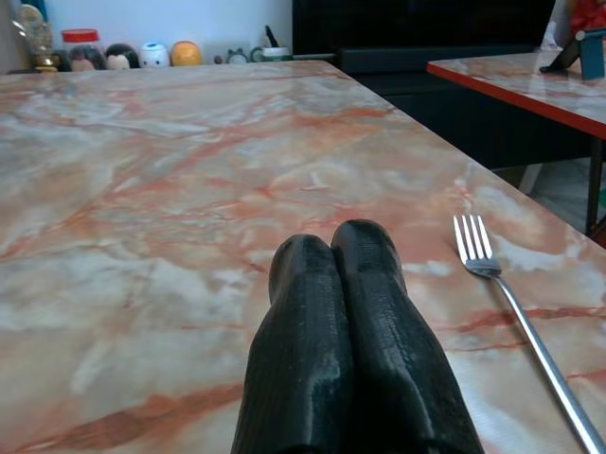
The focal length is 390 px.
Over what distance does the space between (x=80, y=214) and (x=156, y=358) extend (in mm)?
173

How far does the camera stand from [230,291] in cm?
23.6

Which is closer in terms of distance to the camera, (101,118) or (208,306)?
(208,306)

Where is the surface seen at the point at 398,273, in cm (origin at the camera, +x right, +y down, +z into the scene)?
(1.9, 1.0, 8.0)

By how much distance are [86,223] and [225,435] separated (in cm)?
21.2

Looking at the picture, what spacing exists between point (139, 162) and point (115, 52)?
107.2 cm

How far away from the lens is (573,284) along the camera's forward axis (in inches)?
9.58

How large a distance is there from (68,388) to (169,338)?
0.164ft

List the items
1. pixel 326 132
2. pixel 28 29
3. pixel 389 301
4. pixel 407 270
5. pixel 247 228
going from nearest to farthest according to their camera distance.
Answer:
1. pixel 389 301
2. pixel 407 270
3. pixel 247 228
4. pixel 326 132
5. pixel 28 29

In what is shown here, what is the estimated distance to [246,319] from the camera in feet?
0.72

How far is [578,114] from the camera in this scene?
0.53 m

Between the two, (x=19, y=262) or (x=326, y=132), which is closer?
(x=19, y=262)

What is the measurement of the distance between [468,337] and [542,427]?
51 mm

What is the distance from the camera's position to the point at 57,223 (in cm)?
29.7

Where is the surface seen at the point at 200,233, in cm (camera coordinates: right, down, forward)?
(-7.9, 0.5, 28.7)

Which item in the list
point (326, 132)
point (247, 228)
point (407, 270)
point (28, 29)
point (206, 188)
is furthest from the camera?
point (28, 29)

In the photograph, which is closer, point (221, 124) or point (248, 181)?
point (248, 181)

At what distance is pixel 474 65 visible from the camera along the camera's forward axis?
0.80m

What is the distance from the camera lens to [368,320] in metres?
0.06

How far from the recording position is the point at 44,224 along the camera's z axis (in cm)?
29.5

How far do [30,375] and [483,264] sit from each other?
0.881 feet

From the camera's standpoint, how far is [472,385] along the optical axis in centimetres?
18.3

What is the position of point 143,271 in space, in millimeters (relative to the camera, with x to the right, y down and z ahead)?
(-106, 29, 250)
